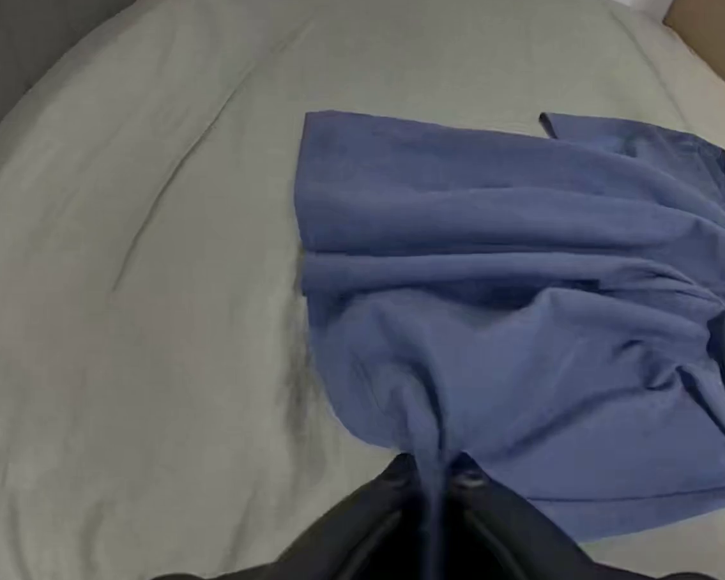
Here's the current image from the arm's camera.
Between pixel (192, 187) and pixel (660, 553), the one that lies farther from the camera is pixel (192, 187).
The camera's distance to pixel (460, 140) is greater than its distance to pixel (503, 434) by 0.09m.
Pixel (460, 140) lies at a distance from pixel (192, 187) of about 0.19m.
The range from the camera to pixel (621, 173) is 0.20m.
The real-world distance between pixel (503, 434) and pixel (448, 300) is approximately 0.07m.
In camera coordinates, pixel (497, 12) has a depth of 0.41m.
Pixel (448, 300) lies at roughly 0.17m from the camera.
